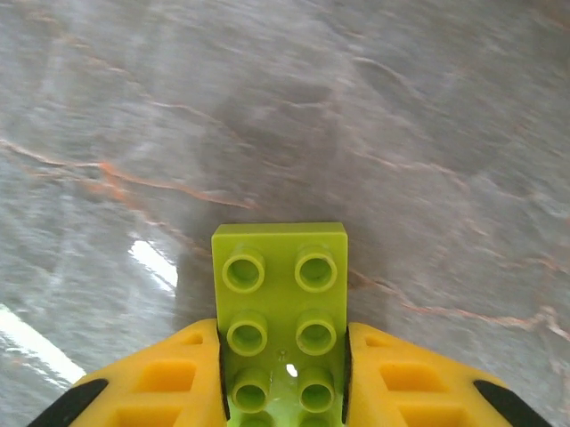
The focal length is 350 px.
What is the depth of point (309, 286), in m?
0.08
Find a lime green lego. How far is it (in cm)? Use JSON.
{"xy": [280, 273], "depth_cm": 8.0}
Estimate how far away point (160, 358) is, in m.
0.07
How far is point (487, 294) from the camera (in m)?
0.10
